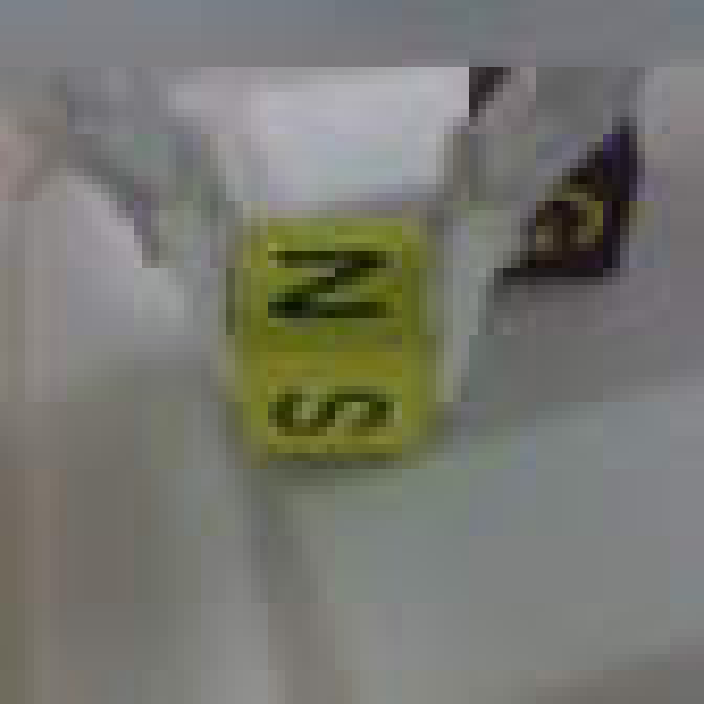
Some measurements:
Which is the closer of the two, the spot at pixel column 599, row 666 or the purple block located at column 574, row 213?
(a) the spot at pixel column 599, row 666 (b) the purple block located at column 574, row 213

a

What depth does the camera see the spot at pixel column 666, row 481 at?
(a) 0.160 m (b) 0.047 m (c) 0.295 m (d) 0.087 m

a

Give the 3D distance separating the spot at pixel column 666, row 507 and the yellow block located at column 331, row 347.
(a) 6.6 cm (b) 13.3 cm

a

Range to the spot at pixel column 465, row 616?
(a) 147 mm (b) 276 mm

a

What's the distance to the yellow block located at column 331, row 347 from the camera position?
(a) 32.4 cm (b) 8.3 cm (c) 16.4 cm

c

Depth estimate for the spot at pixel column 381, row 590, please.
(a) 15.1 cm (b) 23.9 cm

a

